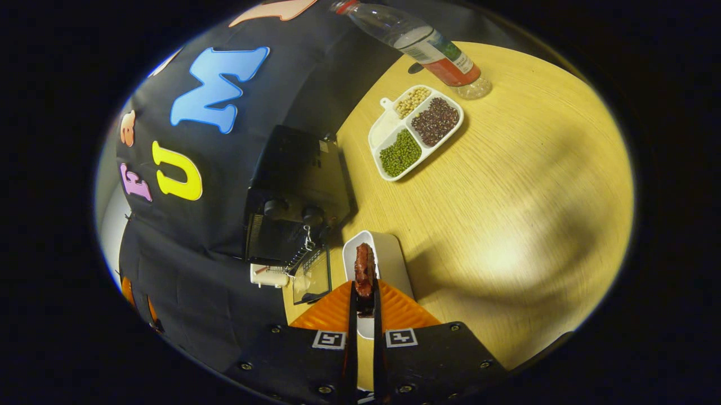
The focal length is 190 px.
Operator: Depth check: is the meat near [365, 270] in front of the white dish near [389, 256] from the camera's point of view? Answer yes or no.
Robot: Yes.
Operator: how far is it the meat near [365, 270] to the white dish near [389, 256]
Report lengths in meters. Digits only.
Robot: 0.080
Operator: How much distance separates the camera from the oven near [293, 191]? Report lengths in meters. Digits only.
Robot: 0.257
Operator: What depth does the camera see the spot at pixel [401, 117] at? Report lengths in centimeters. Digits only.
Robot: 24.3
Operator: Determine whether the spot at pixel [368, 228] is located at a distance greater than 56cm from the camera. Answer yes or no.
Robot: No.
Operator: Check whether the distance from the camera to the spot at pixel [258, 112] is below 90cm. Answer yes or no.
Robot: Yes.
